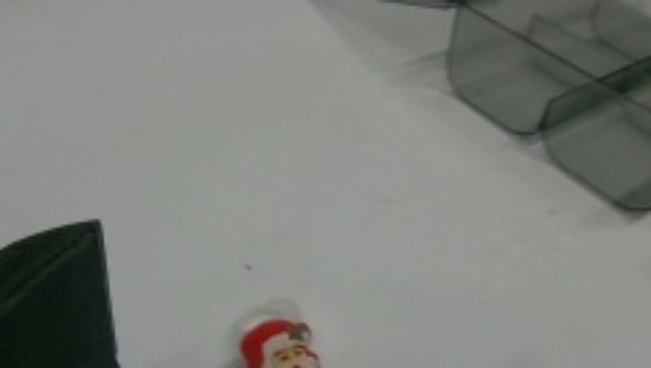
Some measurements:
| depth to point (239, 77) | 30.6 centimeters |
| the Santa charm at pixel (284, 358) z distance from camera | 17.0 centimeters |
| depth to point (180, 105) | 28.3 centimeters |
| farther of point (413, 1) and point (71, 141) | point (413, 1) |
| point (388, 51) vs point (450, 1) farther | point (388, 51) |
